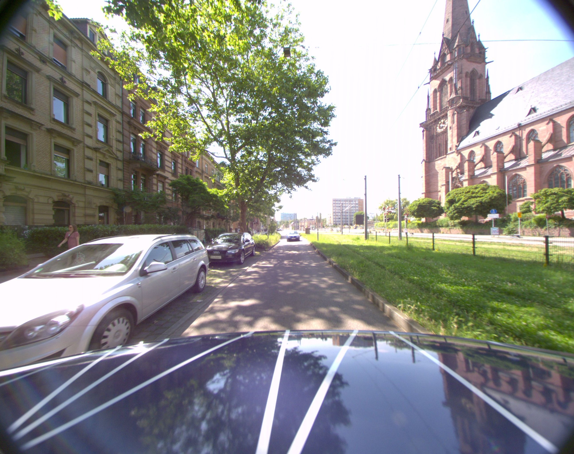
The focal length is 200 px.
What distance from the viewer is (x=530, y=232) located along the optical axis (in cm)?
2508

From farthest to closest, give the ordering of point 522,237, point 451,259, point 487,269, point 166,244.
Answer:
point 522,237
point 451,259
point 487,269
point 166,244

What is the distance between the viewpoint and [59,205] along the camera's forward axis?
13.9 metres

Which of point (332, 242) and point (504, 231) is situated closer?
point (332, 242)

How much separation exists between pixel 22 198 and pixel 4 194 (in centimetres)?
90

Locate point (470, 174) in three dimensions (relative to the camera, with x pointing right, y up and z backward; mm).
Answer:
(39483, 11879, -43718)

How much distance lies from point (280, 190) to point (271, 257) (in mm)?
11223

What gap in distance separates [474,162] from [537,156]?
10256mm

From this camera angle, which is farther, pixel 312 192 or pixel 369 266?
pixel 312 192

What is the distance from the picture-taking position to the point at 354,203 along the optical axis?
45.8 metres

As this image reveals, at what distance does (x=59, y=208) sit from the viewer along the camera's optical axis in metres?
13.9

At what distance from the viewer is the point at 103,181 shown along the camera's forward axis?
17599mm

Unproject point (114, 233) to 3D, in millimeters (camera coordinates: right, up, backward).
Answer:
(-9226, -208, -10687)

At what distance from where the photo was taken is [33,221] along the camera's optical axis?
12303 mm

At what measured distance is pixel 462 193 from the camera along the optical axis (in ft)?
110

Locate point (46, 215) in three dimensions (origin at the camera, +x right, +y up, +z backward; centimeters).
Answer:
(-1544, 86, -1288)

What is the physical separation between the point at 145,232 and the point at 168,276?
11.7 m

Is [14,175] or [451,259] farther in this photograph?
[14,175]

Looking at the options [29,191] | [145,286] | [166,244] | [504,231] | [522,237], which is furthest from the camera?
[504,231]

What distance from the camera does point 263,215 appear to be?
5196cm

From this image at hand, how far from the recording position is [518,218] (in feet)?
86.4

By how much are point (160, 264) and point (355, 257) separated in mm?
8438

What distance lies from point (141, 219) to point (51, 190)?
8.27m
